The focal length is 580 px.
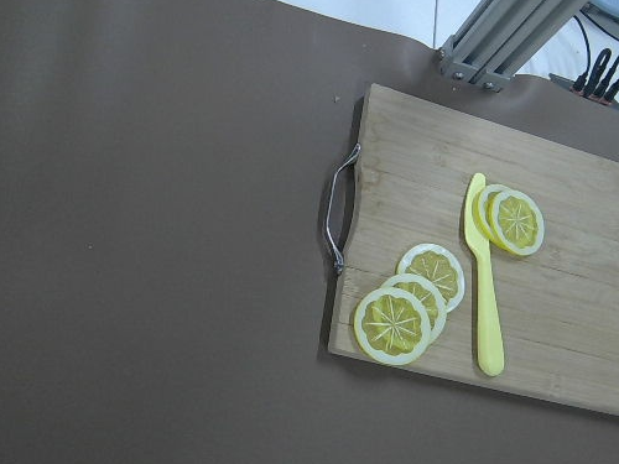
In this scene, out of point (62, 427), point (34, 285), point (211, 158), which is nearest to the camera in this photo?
point (62, 427)

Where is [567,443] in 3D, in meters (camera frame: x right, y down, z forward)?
(0.209, 0.171, 0.463)

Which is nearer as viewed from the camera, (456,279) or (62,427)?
(62,427)

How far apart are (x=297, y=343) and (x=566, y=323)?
0.756ft

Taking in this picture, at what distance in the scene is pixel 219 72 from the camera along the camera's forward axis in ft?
1.607

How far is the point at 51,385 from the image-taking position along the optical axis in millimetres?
375

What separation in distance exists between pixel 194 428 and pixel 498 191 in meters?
0.313

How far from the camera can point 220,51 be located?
0.497 m

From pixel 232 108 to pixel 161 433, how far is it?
0.851 ft

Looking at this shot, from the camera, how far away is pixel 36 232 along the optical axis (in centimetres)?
40.4

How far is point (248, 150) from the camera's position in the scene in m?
0.472

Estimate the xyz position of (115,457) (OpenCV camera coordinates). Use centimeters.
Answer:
(-12.5, 14.5, 37.1)

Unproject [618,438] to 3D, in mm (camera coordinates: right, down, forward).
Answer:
(258, 173, 477)

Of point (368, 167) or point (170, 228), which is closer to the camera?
point (170, 228)

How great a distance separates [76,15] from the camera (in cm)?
47.0

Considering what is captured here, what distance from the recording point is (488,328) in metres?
0.451

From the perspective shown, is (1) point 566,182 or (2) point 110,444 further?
(1) point 566,182

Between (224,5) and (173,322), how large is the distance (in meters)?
0.287

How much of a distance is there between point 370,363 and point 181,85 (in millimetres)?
270

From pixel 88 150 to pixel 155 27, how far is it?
12.8cm

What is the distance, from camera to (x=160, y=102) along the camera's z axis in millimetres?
465

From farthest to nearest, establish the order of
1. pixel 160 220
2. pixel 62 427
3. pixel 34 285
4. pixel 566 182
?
pixel 566 182, pixel 160 220, pixel 34 285, pixel 62 427

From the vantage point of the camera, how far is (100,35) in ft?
1.541
